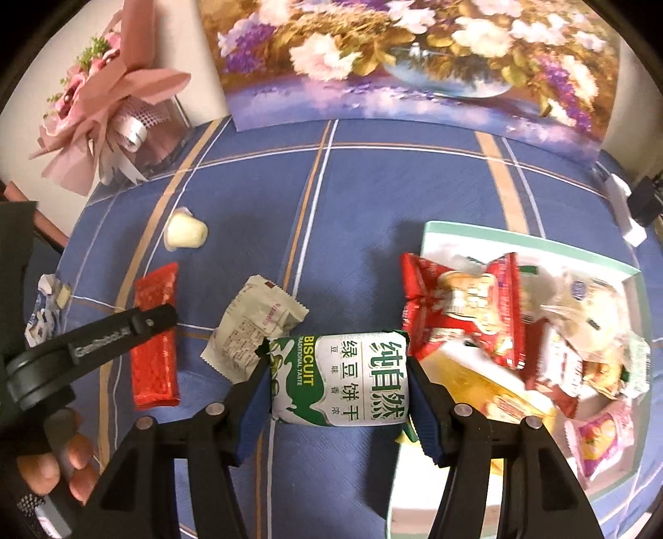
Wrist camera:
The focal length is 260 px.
distance from the pale wrapped snack at <255, 324> to the white box at <526, 243> is roughly 23.1 cm
From where the picture was taken, the white box at <526, 243> is about 16.9 cm away.
The range from the camera to the pale wrapped snack at <255, 324> is 18.2 cm.
Along the optical axis, the spot at pixel <216, 290> is offset behind the spot at pixel <120, 320> by 12.5 cm.
Along the camera's viewing axis, the spot at pixel <281, 243> is 22.7 cm out.
